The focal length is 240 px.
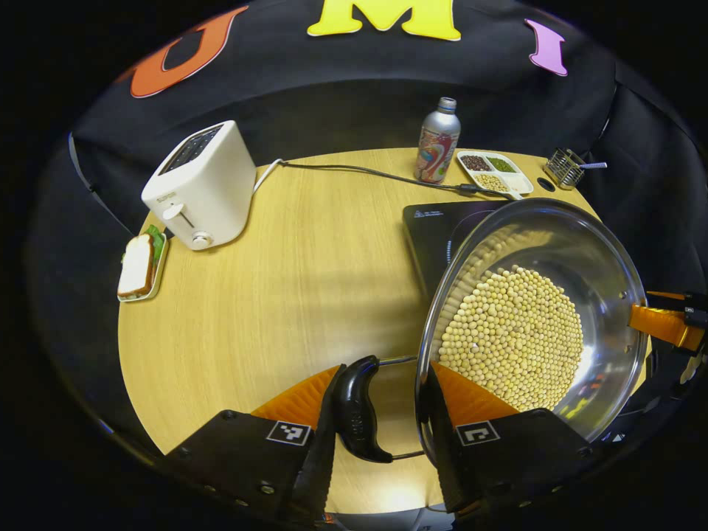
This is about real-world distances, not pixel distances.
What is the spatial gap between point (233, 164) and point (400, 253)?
31.8 centimetres

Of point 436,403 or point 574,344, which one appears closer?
point 436,403

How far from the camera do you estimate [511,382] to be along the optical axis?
5.82 inches

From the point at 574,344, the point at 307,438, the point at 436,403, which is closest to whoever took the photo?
the point at 307,438

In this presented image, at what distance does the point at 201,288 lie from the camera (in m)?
0.317

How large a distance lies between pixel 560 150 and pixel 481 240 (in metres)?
0.503

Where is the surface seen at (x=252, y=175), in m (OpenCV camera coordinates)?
(-0.209, -0.200, 0.413)

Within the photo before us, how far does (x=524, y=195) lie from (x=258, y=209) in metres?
0.518

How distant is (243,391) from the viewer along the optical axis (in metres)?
0.235

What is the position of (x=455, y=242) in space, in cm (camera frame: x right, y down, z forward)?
(12.0, -3.2, 26.1)

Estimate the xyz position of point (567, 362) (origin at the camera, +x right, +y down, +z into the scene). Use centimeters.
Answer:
(21.2, 11.5, 14.6)

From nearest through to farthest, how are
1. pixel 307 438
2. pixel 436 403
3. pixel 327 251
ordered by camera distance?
pixel 307 438 < pixel 436 403 < pixel 327 251

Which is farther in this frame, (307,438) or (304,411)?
(304,411)

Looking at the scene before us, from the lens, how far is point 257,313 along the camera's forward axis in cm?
29.1

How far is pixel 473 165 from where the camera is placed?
40.2 centimetres

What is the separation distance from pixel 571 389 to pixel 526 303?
0.130m

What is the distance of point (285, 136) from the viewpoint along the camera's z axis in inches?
16.67

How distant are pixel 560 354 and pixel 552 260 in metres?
0.112

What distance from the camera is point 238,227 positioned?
1.145ft

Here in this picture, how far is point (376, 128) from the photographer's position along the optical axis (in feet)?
1.423

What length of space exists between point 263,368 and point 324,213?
10.79 inches

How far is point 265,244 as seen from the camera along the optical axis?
0.350 m
